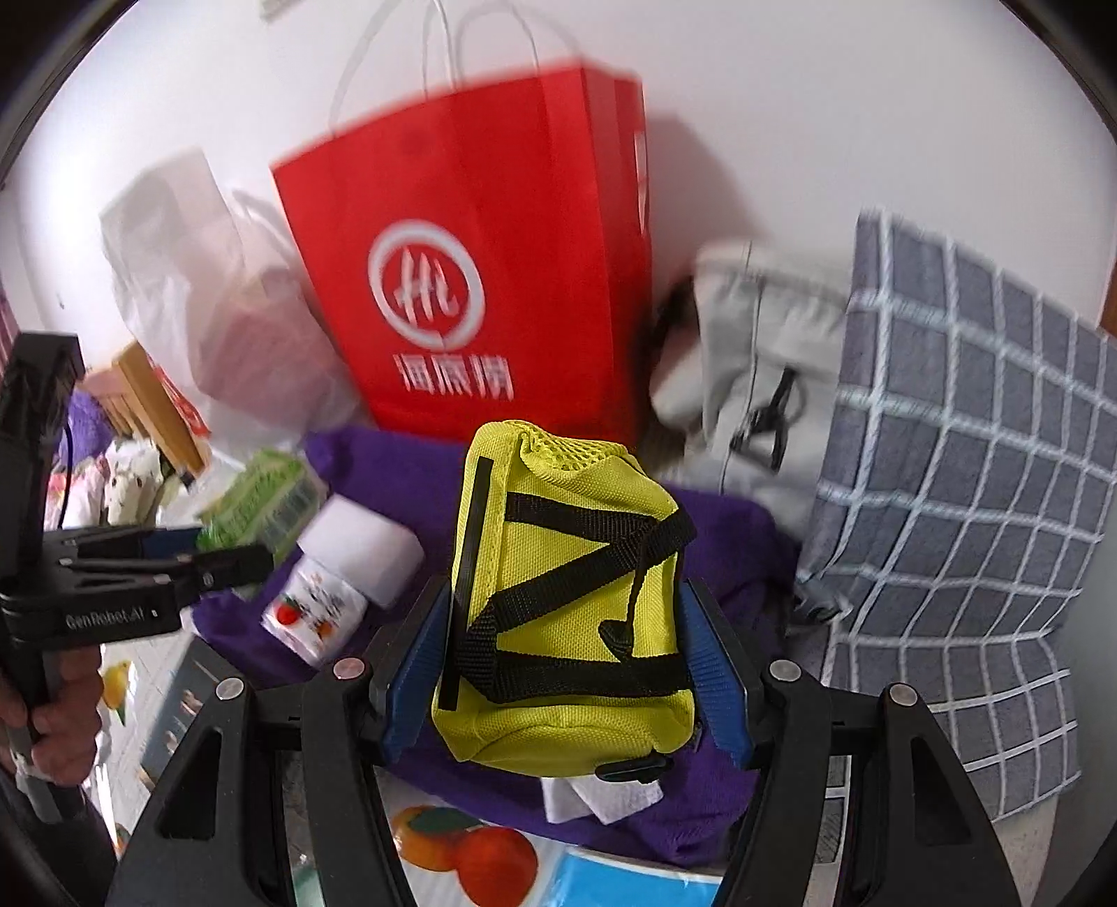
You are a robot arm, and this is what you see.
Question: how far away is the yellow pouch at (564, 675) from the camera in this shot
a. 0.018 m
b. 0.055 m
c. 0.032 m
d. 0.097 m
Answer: d

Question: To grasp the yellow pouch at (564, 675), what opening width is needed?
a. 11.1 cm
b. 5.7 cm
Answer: b

